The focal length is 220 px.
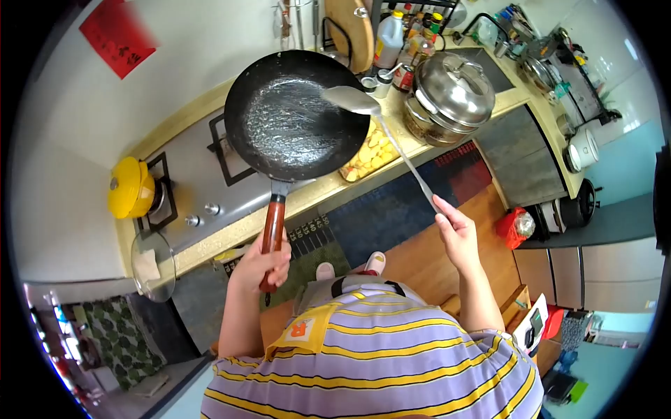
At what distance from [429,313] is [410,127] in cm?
58.1

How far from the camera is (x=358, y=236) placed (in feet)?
4.80

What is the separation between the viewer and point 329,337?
24.5cm

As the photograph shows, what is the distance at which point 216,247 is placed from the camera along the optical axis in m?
0.60

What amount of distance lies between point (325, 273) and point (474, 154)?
1642 millimetres

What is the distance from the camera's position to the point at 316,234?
1.45m

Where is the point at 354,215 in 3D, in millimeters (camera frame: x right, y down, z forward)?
(87, 113, 1523)

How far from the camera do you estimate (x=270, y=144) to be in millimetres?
419

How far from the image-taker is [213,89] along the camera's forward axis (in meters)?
0.62

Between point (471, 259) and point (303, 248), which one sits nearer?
point (471, 259)

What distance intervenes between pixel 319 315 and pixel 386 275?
1.18 metres

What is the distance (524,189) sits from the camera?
128.1 cm

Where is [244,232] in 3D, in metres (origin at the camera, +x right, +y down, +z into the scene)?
(-0.303, 0.102, 0.620)

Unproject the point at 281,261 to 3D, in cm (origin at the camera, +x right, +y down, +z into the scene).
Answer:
(-9.5, 9.6, 31.8)

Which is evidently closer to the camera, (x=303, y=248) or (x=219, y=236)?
(x=219, y=236)

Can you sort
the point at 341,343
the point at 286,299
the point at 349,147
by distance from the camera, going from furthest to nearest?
the point at 286,299
the point at 349,147
the point at 341,343

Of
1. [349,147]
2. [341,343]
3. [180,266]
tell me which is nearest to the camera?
[341,343]

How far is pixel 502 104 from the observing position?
2.641ft

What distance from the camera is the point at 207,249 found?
59.5cm

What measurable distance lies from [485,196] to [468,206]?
202 mm

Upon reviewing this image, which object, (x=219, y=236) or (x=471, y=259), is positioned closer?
(x=471, y=259)

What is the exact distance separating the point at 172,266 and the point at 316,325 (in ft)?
2.04

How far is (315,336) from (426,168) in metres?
1.68
